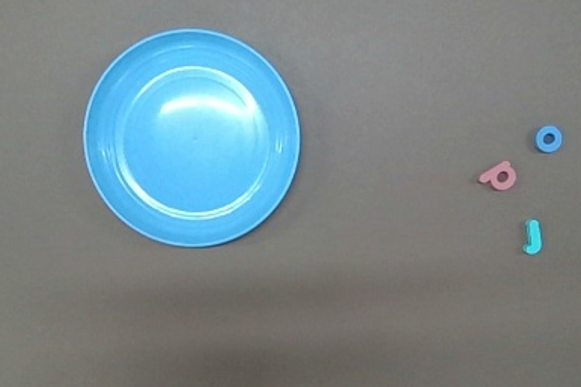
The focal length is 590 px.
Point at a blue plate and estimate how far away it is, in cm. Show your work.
Location: (191, 115)
Edges: (191, 29), (191, 246)
Apparent size = 246 - 29 = 217 px
Real size ≈ 19.9 cm
Depth = focal length × real size / apparent size = 590 × 19.9 / 217 = 54.1 cm
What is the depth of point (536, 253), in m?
0.568
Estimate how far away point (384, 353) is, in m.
0.577
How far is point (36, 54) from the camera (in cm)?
54.9
